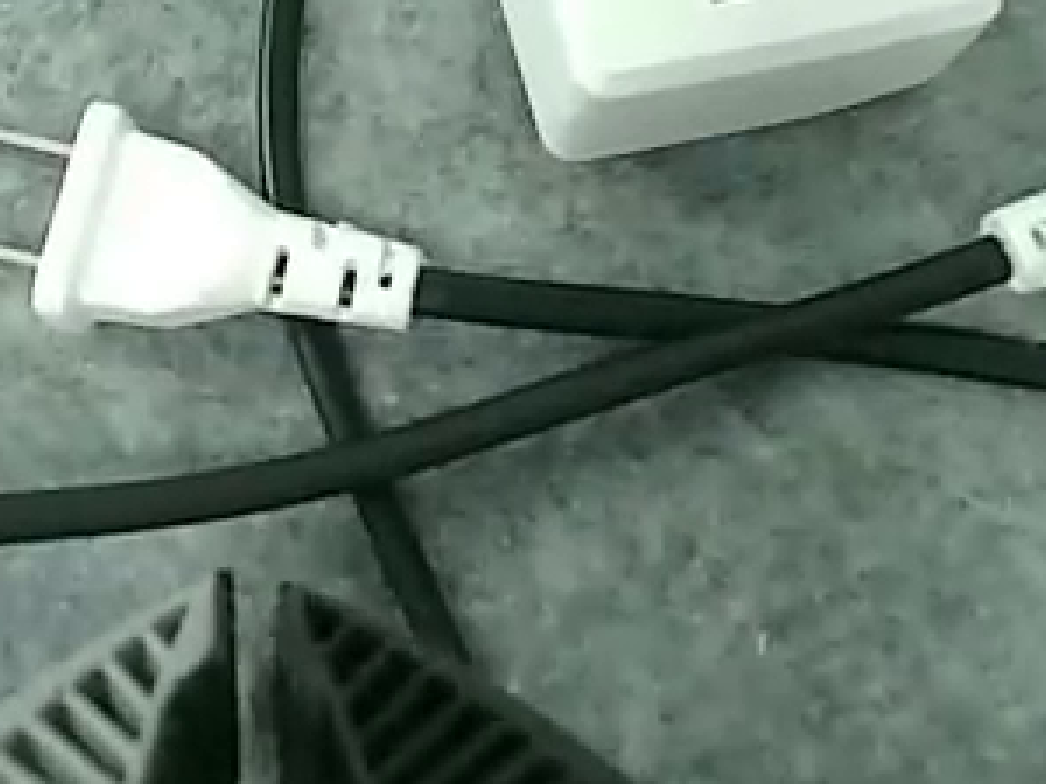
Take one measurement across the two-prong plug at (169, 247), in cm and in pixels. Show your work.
Physical span ≈ 1.9 cm
Opposite edges: (134, 324), (210, 163)
Span in the image = sqrt((210 - 134)^2 + (324 - 163)^2) = 178 px
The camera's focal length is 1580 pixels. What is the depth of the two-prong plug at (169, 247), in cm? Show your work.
Distance = focal length * physical span / span in the image = 1580 * 1.9 / 178 = 16.9 cm
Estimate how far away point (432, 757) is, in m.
0.106
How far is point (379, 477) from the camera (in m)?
0.163
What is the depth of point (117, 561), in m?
0.170
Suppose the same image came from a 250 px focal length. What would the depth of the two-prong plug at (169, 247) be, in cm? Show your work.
Distance = focal length * physical span / span in the image = 250 * 1.9 / 178 = 2.7 cm
